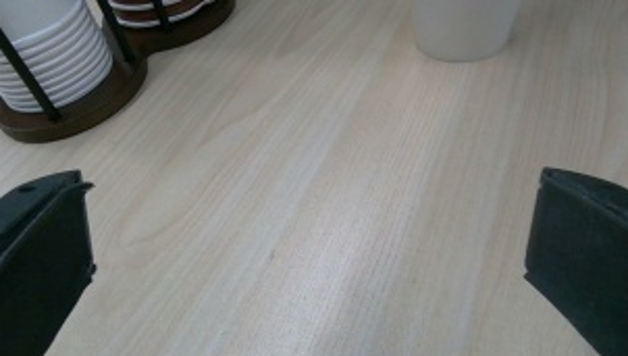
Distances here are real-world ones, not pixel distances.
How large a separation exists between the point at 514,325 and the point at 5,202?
0.16 m

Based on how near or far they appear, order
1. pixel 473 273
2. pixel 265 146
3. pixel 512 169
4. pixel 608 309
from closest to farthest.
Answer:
pixel 608 309
pixel 473 273
pixel 512 169
pixel 265 146

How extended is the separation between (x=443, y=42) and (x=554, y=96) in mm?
63

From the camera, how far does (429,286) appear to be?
0.597 feet

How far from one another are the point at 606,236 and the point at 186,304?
15.7 centimetres

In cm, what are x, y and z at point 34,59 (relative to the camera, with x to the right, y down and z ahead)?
(-15.8, -6.7, 23.7)

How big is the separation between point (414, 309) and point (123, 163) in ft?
0.55

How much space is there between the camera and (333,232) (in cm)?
20.2

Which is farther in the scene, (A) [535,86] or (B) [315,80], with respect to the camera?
(B) [315,80]

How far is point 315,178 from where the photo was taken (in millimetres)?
223

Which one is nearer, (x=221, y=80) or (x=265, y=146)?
(x=265, y=146)

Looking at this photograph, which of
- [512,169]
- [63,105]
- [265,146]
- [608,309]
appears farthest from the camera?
[63,105]

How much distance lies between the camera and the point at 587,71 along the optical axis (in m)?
0.25

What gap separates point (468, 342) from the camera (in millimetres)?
167

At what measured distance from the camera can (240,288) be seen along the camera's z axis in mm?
189

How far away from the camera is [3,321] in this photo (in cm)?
6.0

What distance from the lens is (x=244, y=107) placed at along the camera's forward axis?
0.865 ft

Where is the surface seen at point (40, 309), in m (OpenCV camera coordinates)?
(-0.043, 0.021, 0.068)

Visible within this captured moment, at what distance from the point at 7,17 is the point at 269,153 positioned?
6.19 inches

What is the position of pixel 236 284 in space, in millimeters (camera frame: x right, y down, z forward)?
(-33, 44, 190)

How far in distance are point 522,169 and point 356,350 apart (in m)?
0.11

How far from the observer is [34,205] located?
6.8 centimetres
